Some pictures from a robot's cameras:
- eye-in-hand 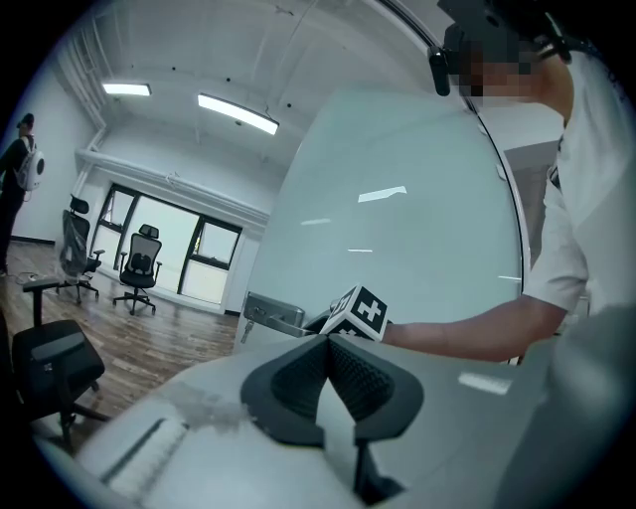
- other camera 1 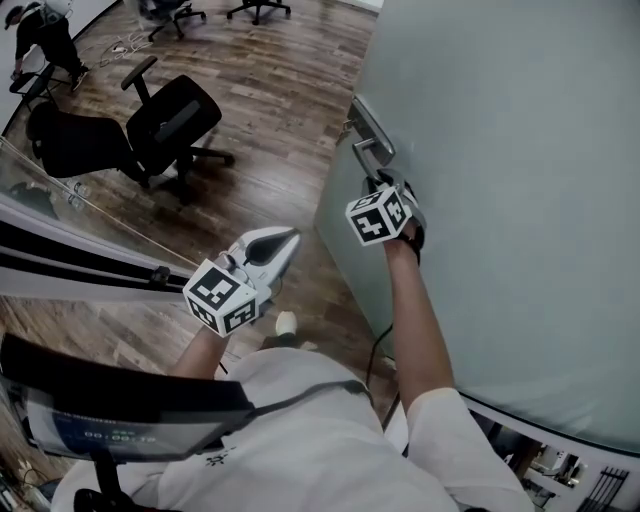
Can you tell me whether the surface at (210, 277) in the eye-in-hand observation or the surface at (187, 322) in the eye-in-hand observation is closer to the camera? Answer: the surface at (187, 322) in the eye-in-hand observation
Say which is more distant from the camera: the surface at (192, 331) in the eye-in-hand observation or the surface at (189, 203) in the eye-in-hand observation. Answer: the surface at (189, 203) in the eye-in-hand observation
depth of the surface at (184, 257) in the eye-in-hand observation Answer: 7.2 feet
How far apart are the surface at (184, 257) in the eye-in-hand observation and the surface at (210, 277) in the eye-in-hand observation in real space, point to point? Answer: 2.0 feet
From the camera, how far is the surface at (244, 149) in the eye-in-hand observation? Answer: 8.1 feet
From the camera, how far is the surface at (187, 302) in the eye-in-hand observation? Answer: 6.9 feet
